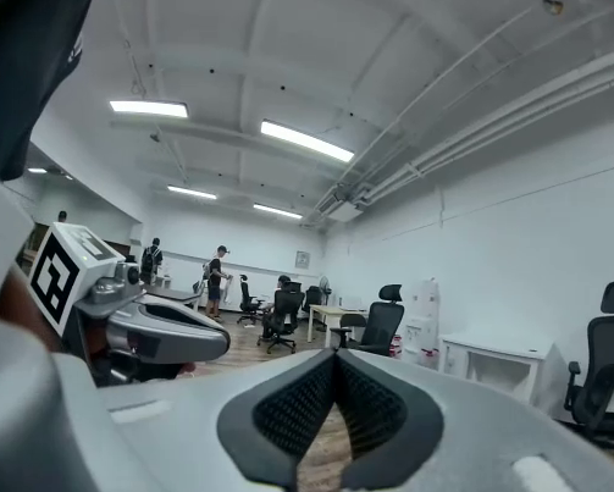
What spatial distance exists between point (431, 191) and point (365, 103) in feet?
5.055

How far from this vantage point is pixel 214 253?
521.6 centimetres

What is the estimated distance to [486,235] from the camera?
139.9 centimetres

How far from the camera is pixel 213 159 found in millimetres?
3706

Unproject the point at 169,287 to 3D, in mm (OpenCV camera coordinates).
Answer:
(-4046, 1118, 4768)

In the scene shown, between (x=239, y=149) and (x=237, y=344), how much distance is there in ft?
10.657

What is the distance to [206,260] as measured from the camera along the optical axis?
16.881 feet

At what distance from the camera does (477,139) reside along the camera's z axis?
1243 mm

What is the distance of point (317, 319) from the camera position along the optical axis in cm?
506.5

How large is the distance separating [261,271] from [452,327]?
16.138 feet

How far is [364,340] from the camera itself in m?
1.731

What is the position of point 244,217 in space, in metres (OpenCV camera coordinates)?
(-1.904, -0.863, 5.604)

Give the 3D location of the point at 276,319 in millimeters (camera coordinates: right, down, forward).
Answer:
(-499, 1139, 2768)

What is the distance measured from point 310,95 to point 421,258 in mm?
2714

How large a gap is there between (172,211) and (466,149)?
22.238 feet

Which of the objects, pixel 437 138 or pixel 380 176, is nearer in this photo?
pixel 437 138

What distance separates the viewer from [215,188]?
4549mm

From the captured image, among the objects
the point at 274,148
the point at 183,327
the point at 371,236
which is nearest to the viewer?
the point at 183,327

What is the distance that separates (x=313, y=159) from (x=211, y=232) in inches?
148.70

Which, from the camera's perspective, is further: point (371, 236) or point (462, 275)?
point (371, 236)

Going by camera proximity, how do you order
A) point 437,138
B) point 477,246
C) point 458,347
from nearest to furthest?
point 458,347
point 477,246
point 437,138

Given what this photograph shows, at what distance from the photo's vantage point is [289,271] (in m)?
5.668

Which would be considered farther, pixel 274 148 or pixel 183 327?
pixel 274 148
